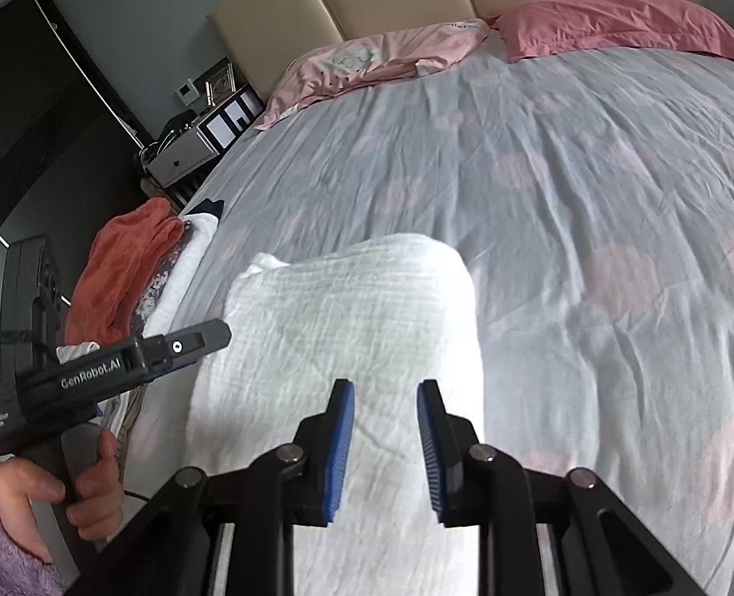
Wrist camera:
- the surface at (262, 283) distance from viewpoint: 0.25 m
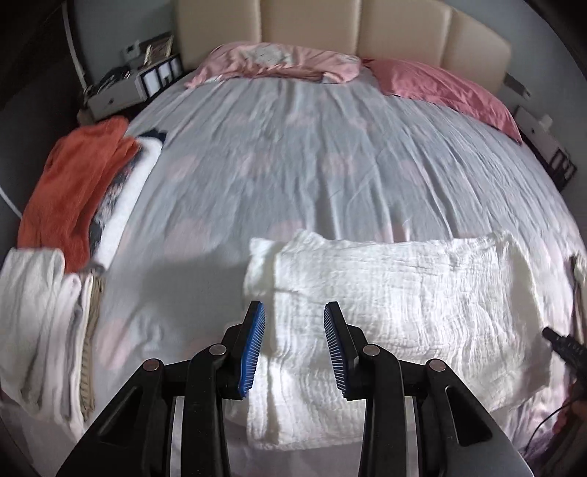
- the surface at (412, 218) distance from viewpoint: 0.30 m
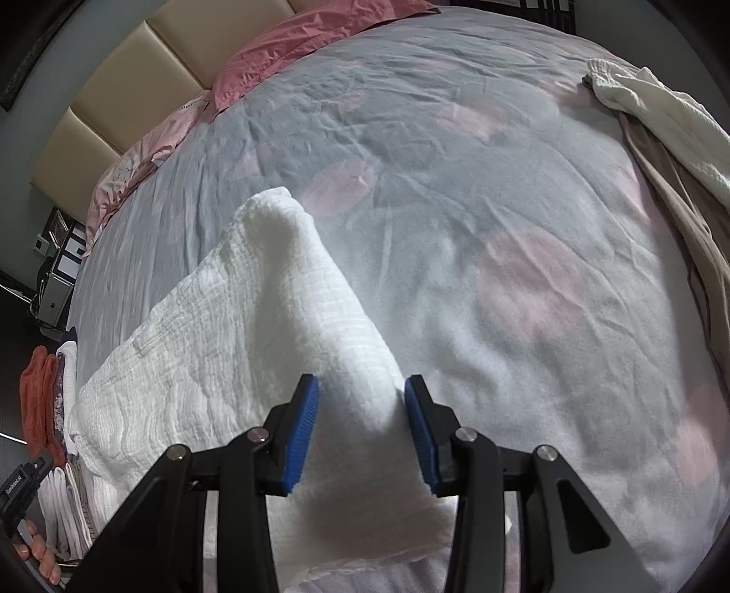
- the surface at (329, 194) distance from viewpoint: 0.24 m
